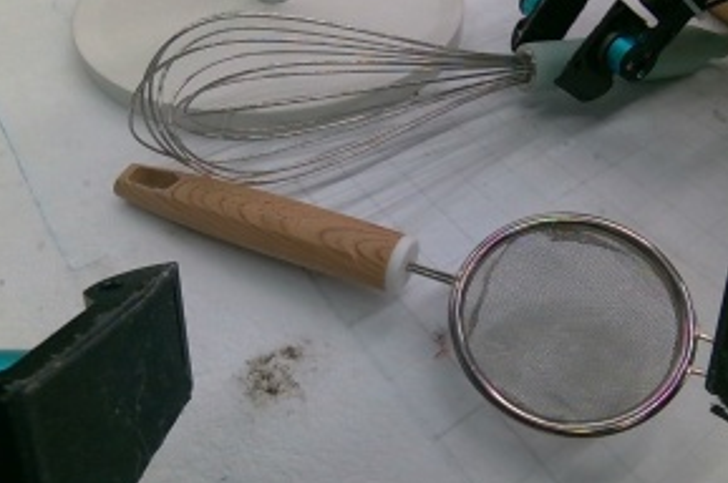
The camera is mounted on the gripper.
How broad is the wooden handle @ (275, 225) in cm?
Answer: Approx. 2.0 cm.
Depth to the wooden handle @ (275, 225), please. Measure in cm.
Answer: Approx. 18.7 cm.
